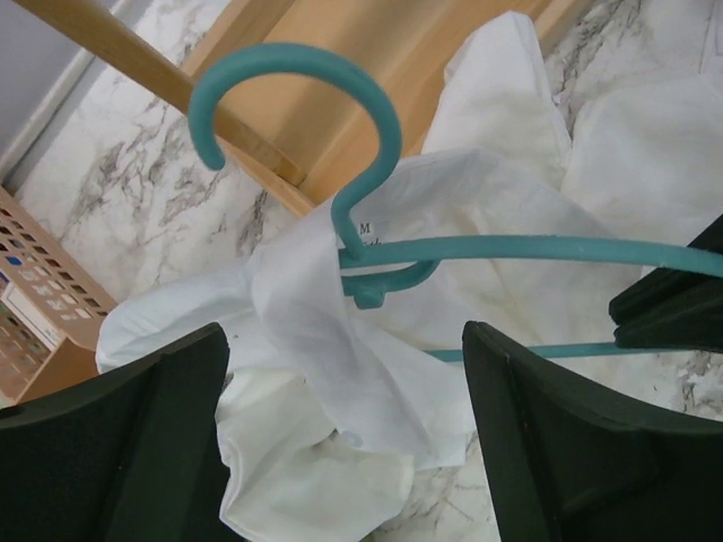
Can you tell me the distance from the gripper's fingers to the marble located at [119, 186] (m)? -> 0.419 m, roughly.
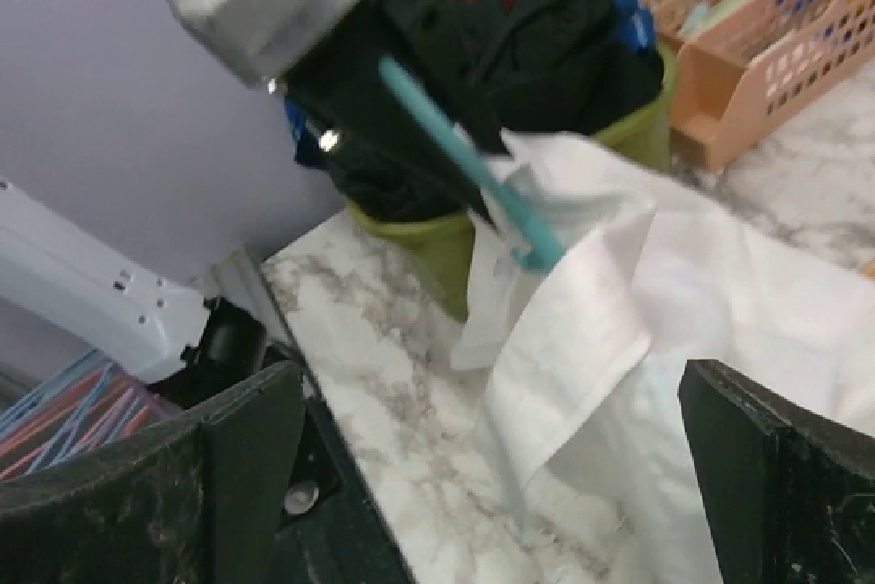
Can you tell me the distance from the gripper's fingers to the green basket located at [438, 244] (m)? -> 0.321 m, roughly.
